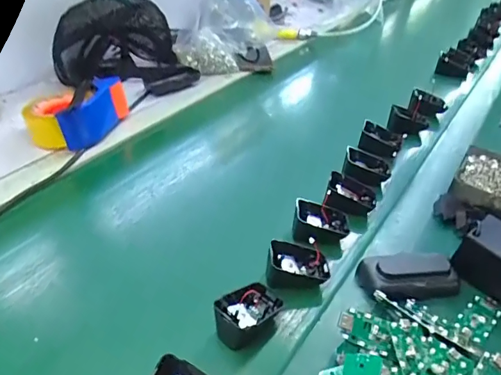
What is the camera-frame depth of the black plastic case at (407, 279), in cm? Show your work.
Edges: (355, 276), (457, 274)
Real size across the view ≈ 11.3 cm
Apparent size = √((457 - 355)² + (276 - 274)²) = 102 px
Focal length ≈ 430 px
Depth = focal length × real size / apparent size = 430 × 11.3 / 102 = 47.6 cm
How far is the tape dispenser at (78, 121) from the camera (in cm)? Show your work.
Edges: (29, 135), (127, 100)
Real size across the view ≈ 16.4 cm
Apparent size = √((127 - 29)² + (135 - 100)²) = 104 px
Depth = focal length × real size / apparent size = 430 × 16.4 / 104 = 67.8 cm
